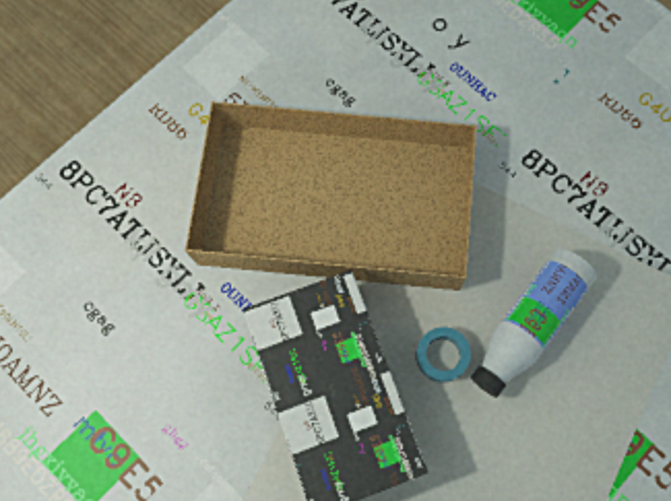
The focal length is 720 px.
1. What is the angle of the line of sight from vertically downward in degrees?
about 17 deg
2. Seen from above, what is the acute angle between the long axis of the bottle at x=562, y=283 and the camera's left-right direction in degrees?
about 51 deg
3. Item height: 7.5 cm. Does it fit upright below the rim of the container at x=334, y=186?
no
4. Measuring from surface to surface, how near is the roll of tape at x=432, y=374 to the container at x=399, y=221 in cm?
about 4.0 cm
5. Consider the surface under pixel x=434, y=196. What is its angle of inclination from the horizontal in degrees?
about 0 deg
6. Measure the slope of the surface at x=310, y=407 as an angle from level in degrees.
about 0 deg
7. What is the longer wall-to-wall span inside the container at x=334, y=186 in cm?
about 25.3 cm
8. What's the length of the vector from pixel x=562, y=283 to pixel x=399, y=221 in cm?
about 16.9 cm
